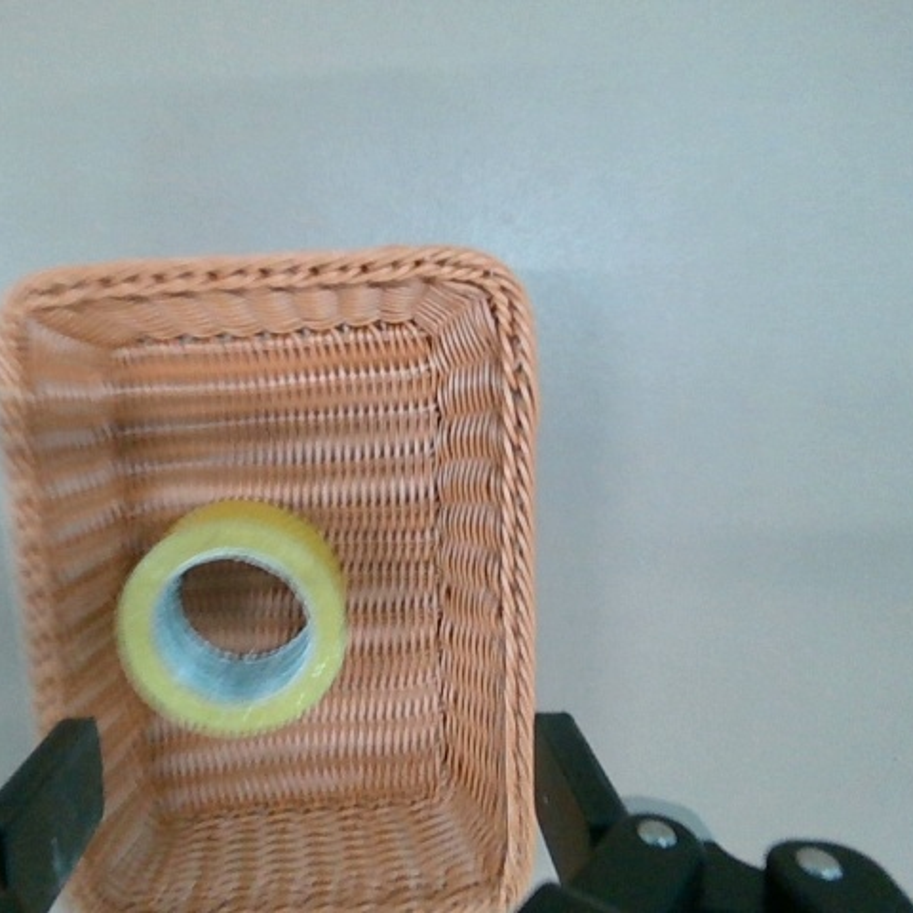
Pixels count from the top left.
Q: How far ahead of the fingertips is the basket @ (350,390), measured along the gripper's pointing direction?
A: 23.2cm.
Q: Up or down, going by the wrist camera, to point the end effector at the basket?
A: Up.
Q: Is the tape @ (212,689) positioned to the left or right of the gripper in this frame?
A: Left.
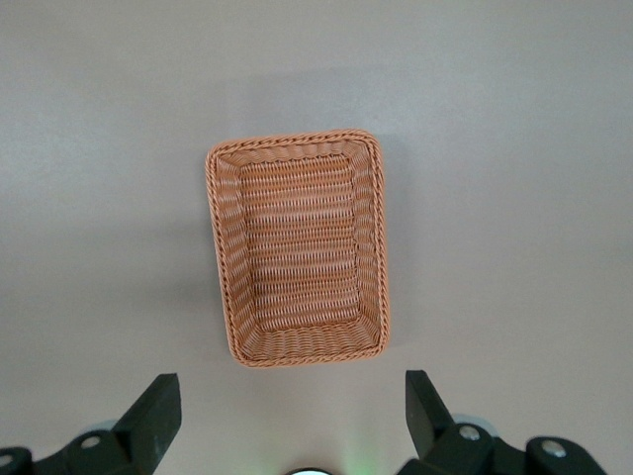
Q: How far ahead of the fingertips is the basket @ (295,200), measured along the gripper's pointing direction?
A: 43.8cm.
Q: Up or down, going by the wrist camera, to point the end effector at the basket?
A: Up.
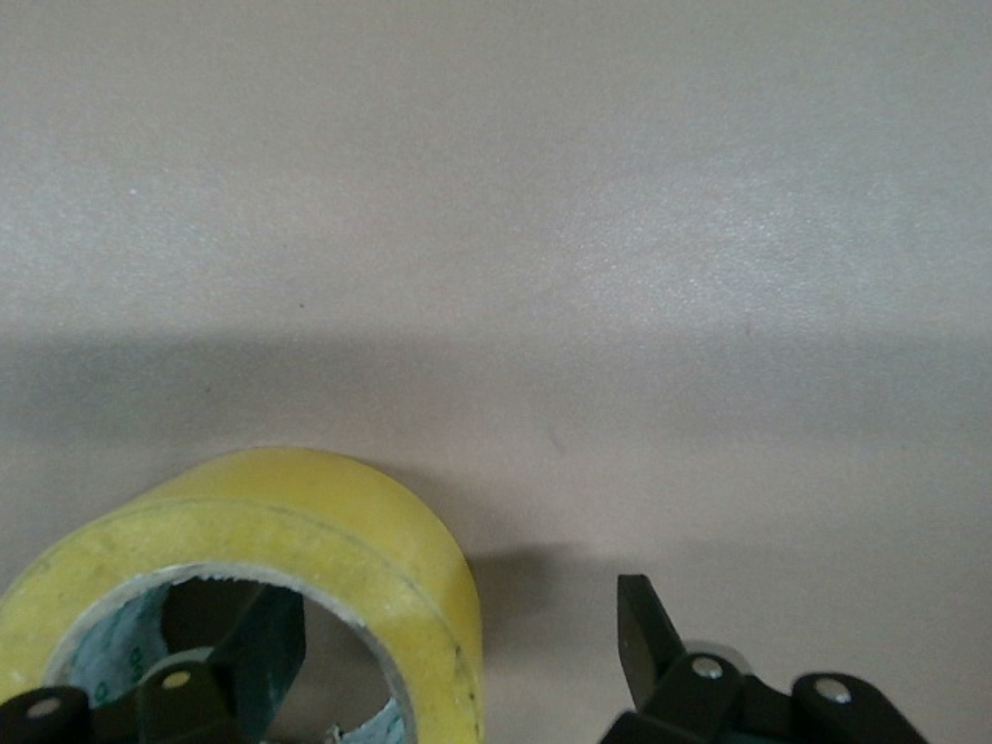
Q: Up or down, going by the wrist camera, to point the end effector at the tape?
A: Up.
